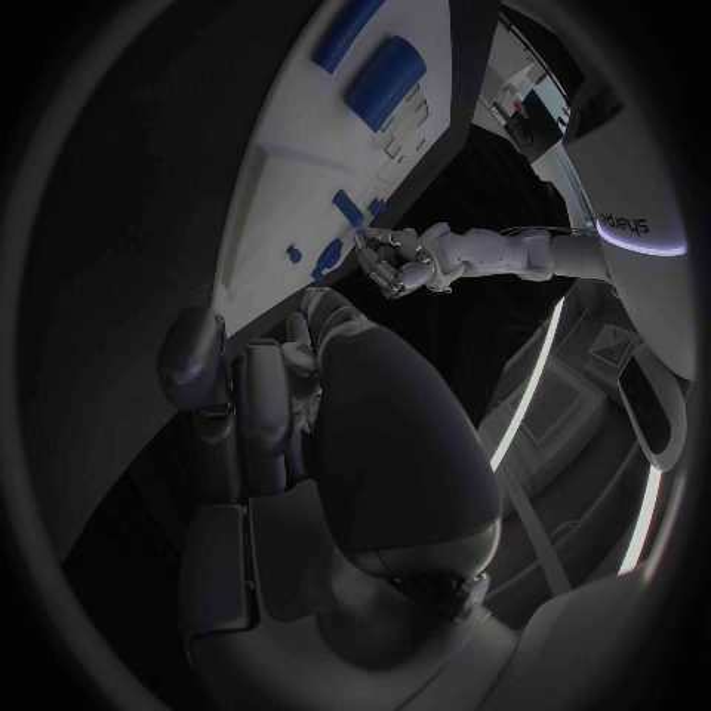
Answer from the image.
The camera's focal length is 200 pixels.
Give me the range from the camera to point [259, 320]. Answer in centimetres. I'd say 32.2 cm.
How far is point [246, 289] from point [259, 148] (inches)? I'd say 5.2 in.
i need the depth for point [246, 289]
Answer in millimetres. The depth is 196 mm.
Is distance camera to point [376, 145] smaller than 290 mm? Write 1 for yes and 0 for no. 1
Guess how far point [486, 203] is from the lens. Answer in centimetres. Estimated at 102.8 cm.
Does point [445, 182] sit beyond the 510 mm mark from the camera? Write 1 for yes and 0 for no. 1
